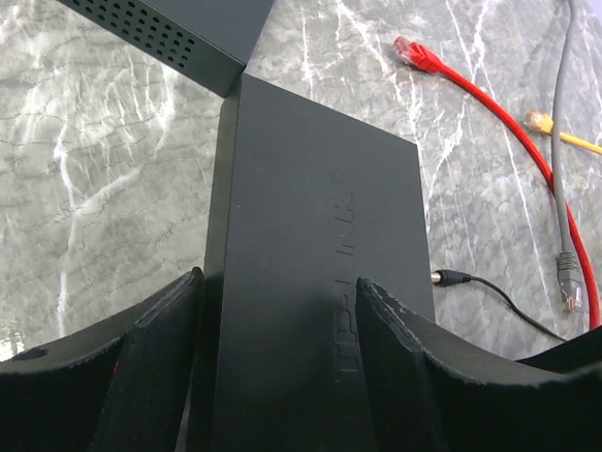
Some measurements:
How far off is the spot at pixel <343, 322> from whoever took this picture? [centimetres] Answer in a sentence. The spot at pixel <343, 322> is at a depth of 15.0cm.
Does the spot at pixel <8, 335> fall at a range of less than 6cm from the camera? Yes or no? no
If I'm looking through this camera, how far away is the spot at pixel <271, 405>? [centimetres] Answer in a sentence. Relative to the camera, the spot at pixel <271, 405> sits at a depth of 12.6cm.
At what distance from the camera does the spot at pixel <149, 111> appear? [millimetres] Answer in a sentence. The spot at pixel <149, 111> lies at roughly 167mm from the camera.
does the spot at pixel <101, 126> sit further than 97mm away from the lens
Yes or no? yes
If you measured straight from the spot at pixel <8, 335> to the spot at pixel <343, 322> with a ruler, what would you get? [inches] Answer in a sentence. The straight-line distance between the spot at pixel <8, 335> and the spot at pixel <343, 322> is 4.3in.
